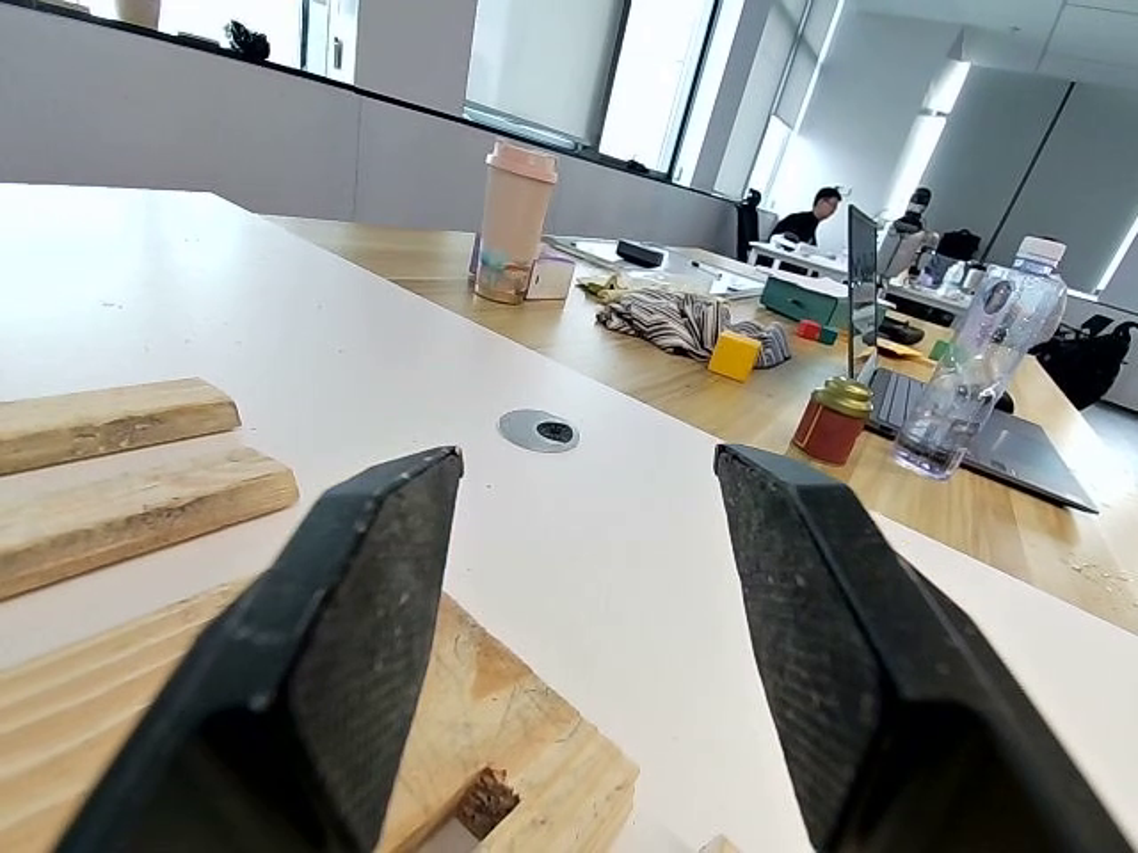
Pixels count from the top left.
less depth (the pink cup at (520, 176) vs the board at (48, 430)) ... The board.
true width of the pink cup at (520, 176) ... 73 millimetres.
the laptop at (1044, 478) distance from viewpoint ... 574 millimetres.
